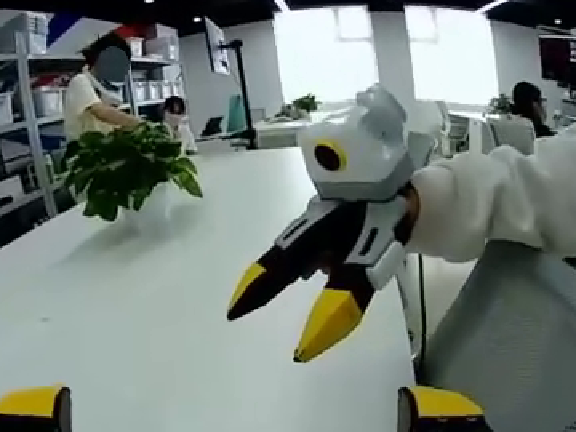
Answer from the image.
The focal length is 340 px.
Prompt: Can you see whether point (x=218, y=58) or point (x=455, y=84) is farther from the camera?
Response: point (x=455, y=84)

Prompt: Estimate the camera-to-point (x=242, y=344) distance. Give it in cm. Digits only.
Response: 44

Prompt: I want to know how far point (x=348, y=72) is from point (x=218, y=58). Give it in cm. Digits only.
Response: 397

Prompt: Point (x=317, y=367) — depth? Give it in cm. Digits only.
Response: 39

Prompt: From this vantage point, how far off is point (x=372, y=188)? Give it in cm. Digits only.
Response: 24

